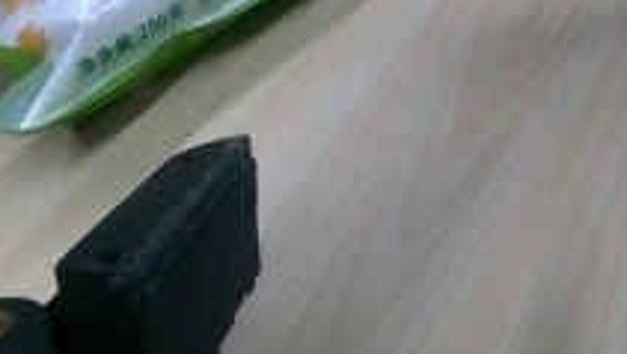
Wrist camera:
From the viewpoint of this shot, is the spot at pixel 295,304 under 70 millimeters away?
no
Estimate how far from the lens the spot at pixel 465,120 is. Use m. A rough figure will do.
about 0.21 meters
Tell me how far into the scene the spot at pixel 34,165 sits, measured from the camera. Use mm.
about 218 millimeters
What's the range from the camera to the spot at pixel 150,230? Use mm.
about 79 millimeters
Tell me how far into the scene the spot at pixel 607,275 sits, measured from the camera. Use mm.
about 166 millimeters
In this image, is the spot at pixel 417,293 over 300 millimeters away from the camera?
no
